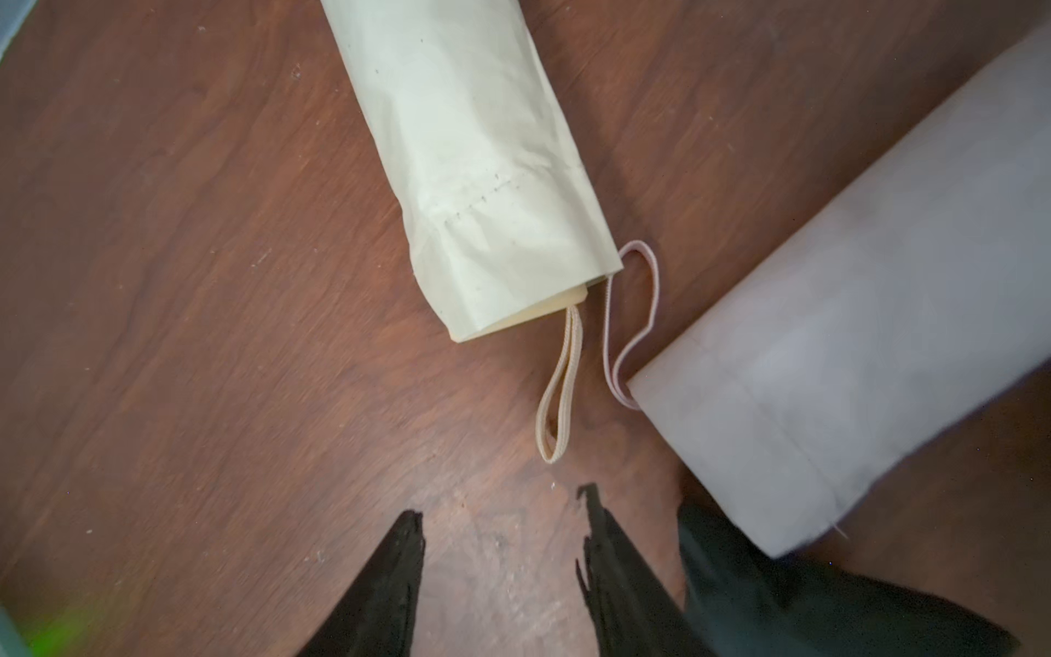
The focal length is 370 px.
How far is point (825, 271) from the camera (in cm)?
10.4
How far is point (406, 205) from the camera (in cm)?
12.7
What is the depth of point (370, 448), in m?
0.165
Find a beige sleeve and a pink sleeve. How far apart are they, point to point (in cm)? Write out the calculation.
Beige sleeve: at (472, 159), depth ≈ 11.6 cm
Pink sleeve: at (842, 318), depth ≈ 10.0 cm
Difference in the image plane ≈ 11.3 cm
Depth difference = 11.6 − 10.0 = 1.6 cm
Distance = √(difference in the image plane² + depth difference²) = √(11.3² + 1.6²) = 11.4 cm
